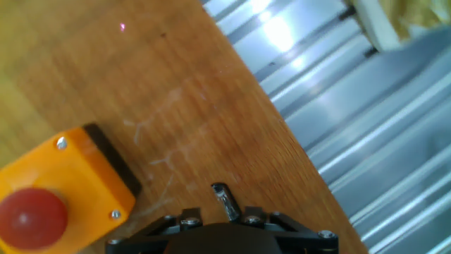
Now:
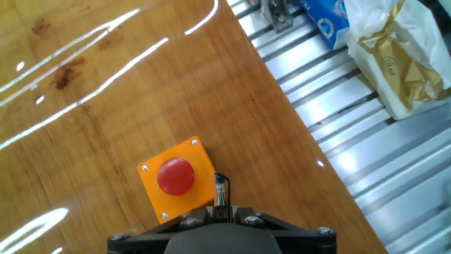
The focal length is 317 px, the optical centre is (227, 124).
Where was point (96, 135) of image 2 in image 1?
out of view
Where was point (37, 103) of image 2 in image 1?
out of view
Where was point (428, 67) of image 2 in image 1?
out of view
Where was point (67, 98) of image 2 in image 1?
out of view
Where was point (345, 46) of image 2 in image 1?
out of view
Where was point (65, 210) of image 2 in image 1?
out of view
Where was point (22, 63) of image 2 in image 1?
out of view
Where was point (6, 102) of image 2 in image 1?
out of view
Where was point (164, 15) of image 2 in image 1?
out of view
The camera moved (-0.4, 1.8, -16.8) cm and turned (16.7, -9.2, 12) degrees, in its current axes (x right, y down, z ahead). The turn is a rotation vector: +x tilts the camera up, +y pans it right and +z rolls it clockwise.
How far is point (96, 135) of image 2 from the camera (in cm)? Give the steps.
Match in image 1: out of view, so can't triangulate
Depth ≈ 44.5 cm
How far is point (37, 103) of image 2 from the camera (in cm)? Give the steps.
Match in image 1: out of view, so can't triangulate
Depth ≈ 46.6 cm
